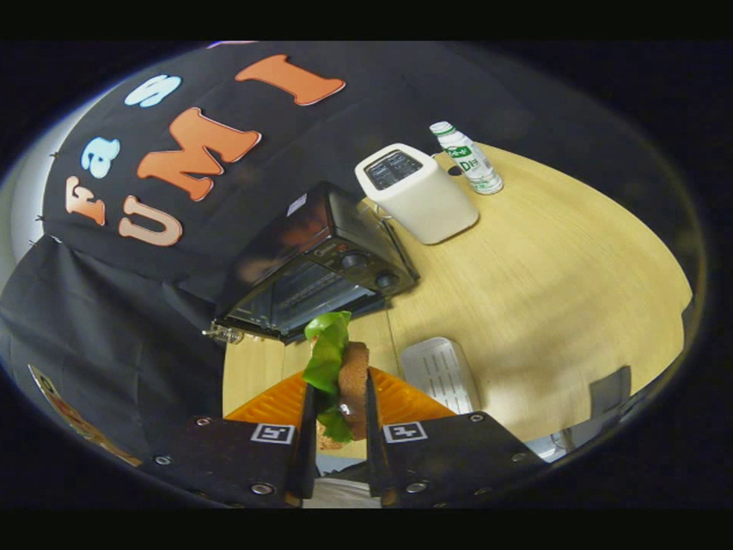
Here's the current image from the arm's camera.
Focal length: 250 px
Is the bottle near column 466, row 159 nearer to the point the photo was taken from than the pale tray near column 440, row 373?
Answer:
No.
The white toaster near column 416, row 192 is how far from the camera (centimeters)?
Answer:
33.0
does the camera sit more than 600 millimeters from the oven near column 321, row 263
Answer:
No.
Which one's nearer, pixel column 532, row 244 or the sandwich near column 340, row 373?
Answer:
sandwich near column 340, row 373
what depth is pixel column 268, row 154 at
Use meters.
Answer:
0.565
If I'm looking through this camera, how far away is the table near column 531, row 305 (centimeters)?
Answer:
26.7
